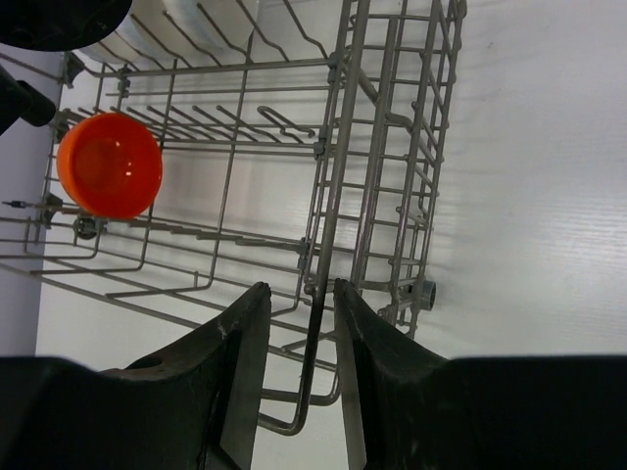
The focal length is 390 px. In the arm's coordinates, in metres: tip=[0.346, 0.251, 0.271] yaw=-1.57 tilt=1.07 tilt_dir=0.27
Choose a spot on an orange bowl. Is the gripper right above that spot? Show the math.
Orange bowl: at (108, 164)
Spot straight below the gripper: (415, 288)
Gap right in the image ≈ -0.315 m
Gap up in the image ≈ 0.139 m
Image right, in the arm's axes = (cos(yaw), sin(yaw)) = (cos(-1.57), sin(-1.57)) = (0.001, -1.000)
Image up, in the arm's axes = (-sin(yaw), cos(yaw)) = (1.000, 0.001)
Move = gap right * image right + gap up * image up = -0.315 * (0.001, -1.000) + 0.139 * (1.000, 0.001) = (0.139, 0.315) m
Goal = tip + move = (0.346, 0.251) + (0.139, 0.315) = (0.485, 0.566) m
Distance to move = sqrt(0.139^2 + 0.315^2) = 0.344 m
Lined up (within 0.02 m)? 0.344 >= 0.02, so no
